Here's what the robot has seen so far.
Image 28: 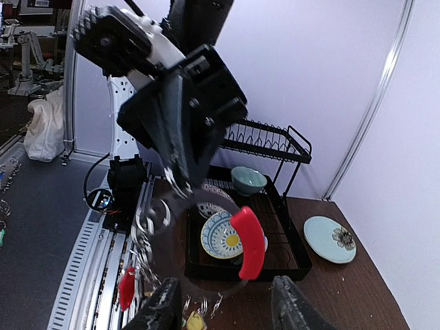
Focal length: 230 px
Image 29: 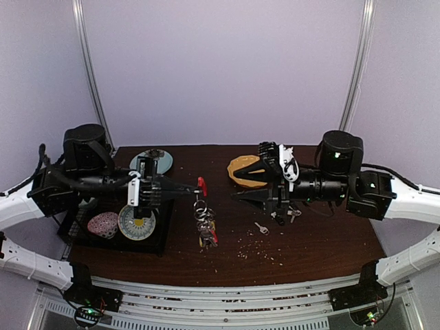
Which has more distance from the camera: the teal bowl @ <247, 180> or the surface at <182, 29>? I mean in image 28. The more distant is the teal bowl @ <247, 180>.
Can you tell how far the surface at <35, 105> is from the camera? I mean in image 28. Roughly 54.5 cm from the viewpoint.
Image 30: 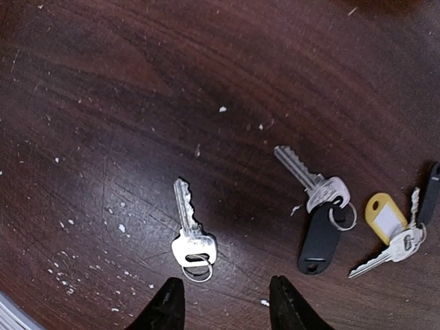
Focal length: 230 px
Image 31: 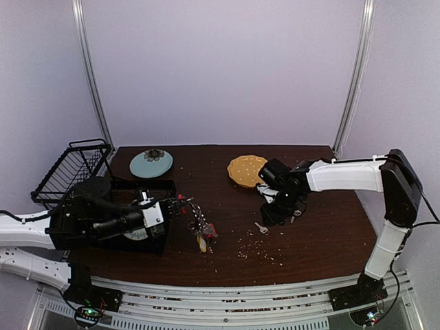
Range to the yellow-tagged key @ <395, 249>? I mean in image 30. Roughly 12.0 cm from the viewpoint.
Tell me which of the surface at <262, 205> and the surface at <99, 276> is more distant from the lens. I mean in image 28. The surface at <262, 205>, it's more distant.
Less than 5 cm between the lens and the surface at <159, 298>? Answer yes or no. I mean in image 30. no
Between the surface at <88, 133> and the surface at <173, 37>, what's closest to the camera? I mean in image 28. The surface at <173, 37> is in front.
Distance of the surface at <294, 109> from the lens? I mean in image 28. 72.4 cm.
